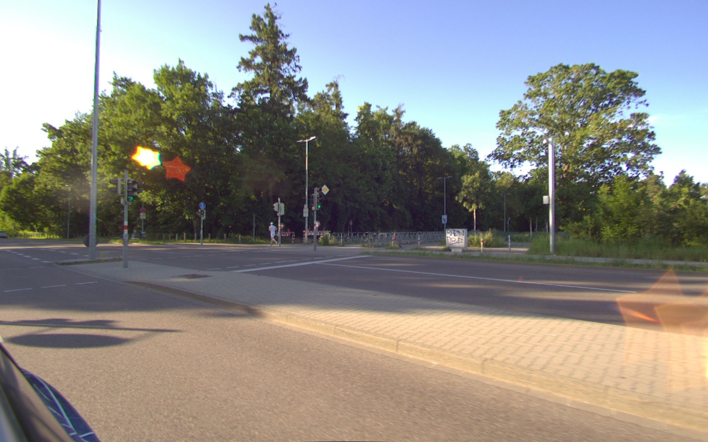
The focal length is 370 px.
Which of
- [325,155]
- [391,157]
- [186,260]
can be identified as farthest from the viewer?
[391,157]

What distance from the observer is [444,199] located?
7260cm

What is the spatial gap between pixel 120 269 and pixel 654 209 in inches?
954

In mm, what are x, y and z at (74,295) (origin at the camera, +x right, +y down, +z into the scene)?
(-6147, 1647, 8243)

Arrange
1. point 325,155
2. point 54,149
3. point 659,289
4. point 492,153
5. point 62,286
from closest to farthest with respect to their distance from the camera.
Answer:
point 659,289
point 62,286
point 325,155
point 492,153
point 54,149

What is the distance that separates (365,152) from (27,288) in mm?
41306

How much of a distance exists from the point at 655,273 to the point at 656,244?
7826mm

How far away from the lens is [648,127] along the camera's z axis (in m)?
46.9

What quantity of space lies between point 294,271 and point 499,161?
2118 inches

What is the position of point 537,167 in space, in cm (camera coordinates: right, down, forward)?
(2647, -714, 5152)

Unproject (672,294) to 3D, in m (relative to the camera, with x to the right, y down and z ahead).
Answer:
(6.50, 1.47, 7.38)

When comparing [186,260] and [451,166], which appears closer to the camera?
[186,260]

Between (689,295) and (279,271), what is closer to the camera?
(689,295)

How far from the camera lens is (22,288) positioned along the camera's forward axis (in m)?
9.44

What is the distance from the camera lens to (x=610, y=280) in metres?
9.38

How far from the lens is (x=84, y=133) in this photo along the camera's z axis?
46.2 meters

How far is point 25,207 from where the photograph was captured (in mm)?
75333

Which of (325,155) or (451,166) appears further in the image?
(451,166)

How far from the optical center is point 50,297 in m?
8.05

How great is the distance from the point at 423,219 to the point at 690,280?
5953 centimetres

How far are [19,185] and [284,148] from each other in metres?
72.5

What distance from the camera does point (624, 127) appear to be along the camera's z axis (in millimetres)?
44829

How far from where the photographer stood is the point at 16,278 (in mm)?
11455
